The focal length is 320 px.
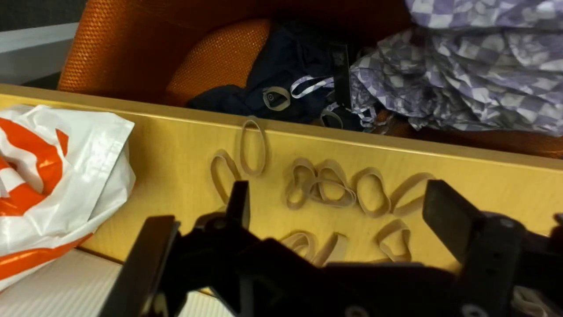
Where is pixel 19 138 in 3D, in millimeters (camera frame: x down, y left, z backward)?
(-17, 223, -276)

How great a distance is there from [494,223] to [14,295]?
0.37 m

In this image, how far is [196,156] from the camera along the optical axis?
0.30m

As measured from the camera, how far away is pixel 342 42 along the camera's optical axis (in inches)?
18.52

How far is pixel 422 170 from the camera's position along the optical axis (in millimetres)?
295

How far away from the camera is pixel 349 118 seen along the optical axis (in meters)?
0.53

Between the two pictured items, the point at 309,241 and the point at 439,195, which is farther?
the point at 309,241

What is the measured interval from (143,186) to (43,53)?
0.37m

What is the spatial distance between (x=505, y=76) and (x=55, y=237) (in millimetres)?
390

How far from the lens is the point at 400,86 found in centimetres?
39.6

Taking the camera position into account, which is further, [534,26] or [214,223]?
[534,26]

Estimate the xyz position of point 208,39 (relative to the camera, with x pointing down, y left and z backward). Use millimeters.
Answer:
(-206, 125, -559)

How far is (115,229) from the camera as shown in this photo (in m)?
0.35

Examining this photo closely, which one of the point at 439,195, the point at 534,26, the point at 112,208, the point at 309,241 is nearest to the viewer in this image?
the point at 439,195

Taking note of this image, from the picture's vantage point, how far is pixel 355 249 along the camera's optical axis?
0.34 meters

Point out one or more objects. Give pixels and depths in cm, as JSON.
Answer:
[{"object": "table", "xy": [175, 145], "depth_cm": 30.0}]

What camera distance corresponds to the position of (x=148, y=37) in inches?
16.72

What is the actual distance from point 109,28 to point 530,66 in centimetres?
41.8
